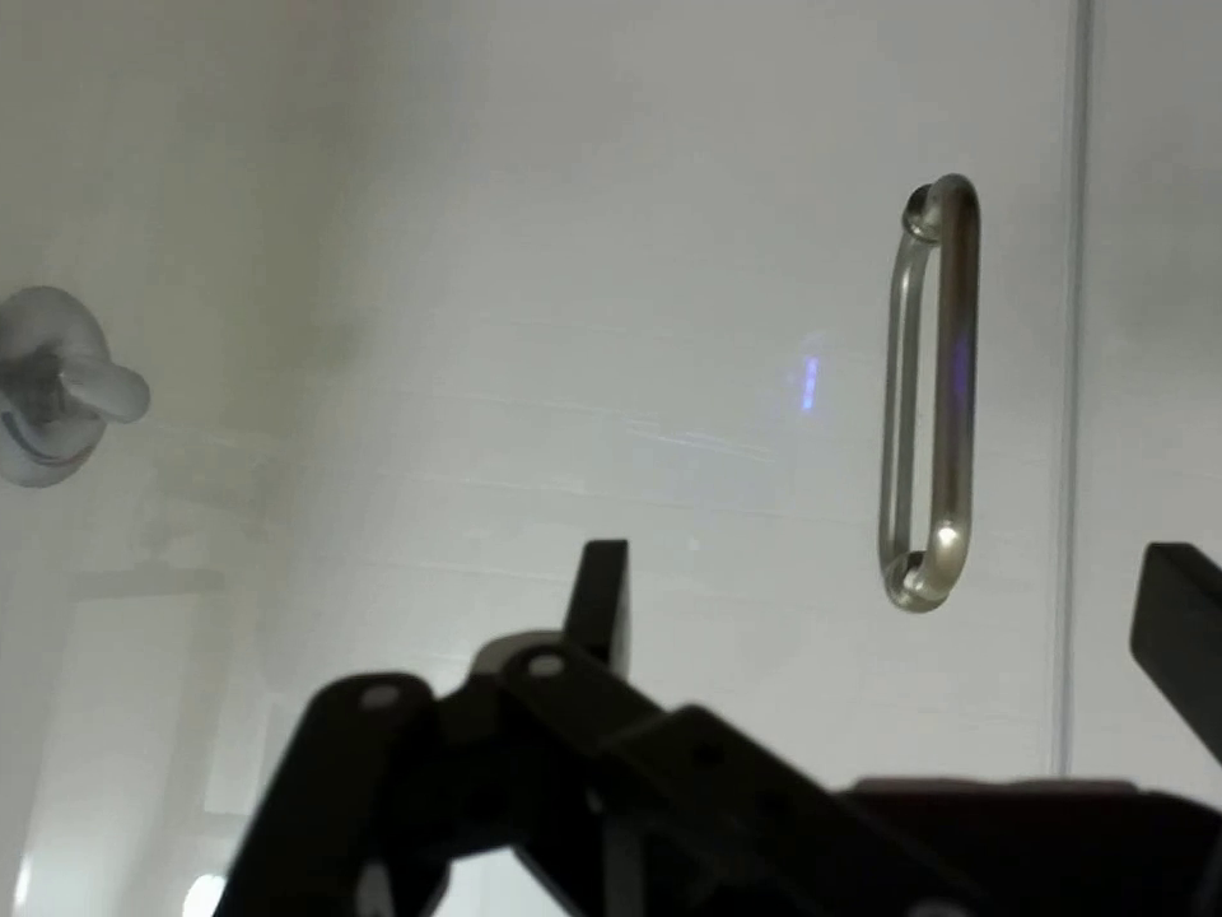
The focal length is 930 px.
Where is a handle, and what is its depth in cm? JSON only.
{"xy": [957, 381], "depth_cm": 44.2}
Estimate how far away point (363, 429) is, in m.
1.15
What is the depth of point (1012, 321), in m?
1.17
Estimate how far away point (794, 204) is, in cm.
116.7
